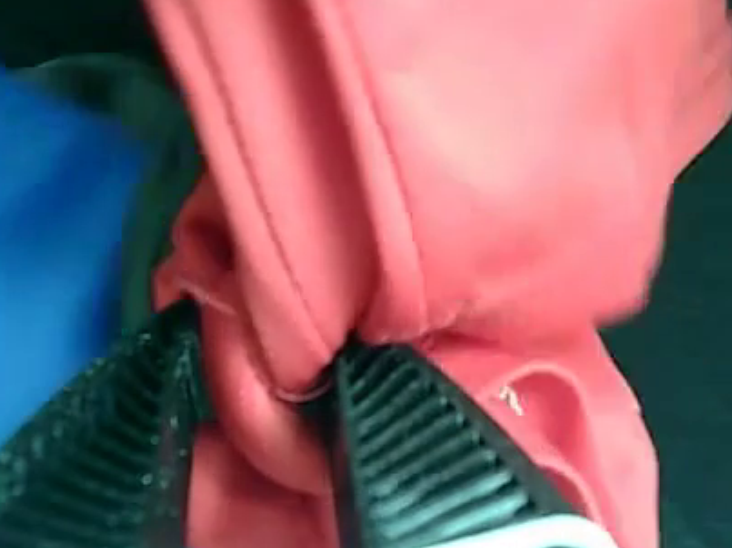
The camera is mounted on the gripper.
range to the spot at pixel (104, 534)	0.085 m
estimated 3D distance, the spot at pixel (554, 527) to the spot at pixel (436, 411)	0.022 m
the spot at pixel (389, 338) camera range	0.114 m
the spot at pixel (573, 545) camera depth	0.082 m
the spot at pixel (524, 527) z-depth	0.084 m
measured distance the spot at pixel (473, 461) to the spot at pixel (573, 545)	0.016 m
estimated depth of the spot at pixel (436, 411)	0.102 m
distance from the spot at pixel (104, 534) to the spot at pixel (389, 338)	0.045 m
